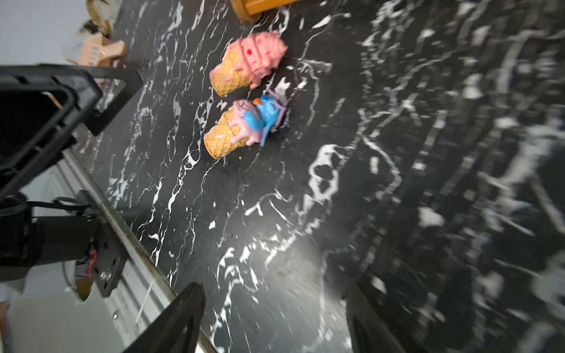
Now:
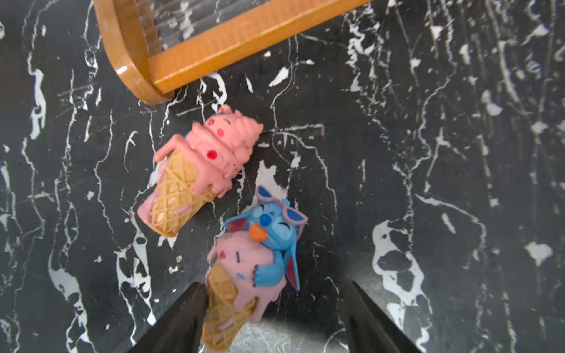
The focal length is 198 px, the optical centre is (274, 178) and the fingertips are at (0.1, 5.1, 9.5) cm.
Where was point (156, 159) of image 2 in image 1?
[227, 48]
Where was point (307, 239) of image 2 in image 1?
[283, 135]
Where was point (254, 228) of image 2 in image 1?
[256, 100]
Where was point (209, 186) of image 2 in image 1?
[241, 70]
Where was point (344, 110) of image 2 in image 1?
[350, 58]
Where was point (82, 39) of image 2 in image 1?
out of view
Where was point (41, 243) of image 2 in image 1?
[175, 86]
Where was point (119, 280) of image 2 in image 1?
[195, 117]
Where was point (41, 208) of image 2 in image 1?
[182, 68]
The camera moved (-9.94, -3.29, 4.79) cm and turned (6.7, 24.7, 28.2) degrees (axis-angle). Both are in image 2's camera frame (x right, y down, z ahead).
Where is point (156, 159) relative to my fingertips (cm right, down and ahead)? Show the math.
Same point in image 1: (227, 48)
Lens distortion: small, but non-square pixels can throw off triangulation
Estimated depth ~ 10.6 cm
Right of the camera = (x - centre x) * depth / focal length = (156 - 274) * 10.6 / 198 = -6.3 cm
Down from the camera = (y - centre y) * depth / focal length = (159 - 178) * 10.6 / 198 = -1.0 cm
Offset = (right, down, depth) - fingertips = (-6.3, -1.0, 10.6) - (0.1, 5.1, 9.5) = (-6.4, -6.1, 1.1) cm
Between the fingers? no
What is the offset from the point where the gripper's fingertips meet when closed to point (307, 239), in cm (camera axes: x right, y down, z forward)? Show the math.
Same point in image 1: (283, 135)
Lens distortion: small
Corrected for the turn = (283, 135) rotated by (-6.7, -24.7, -28.2) degrees = (180, 178)
Shift in x = 180 - 307 = -127 px
Pixels from centre = 180 - 274 = -94 px
Depth = (focal length * move right - pixels from centre * move ahead) / shift = (198 * (-9.94) - (-94) * 4.79) / (-127) = (-1968.12 - (-450.26)) / (-127) = -1517.86 / (-127) = 12.0 cm
Right of the camera ~ 2.0 cm
Down from the camera ~ 3.4 cm
Offset = (right, down, depth) - fingertips = (2.0, 3.4, 12.0) - (0.1, 5.1, 9.5) = (1.9, -1.7, 2.5) cm
Between the fingers? no
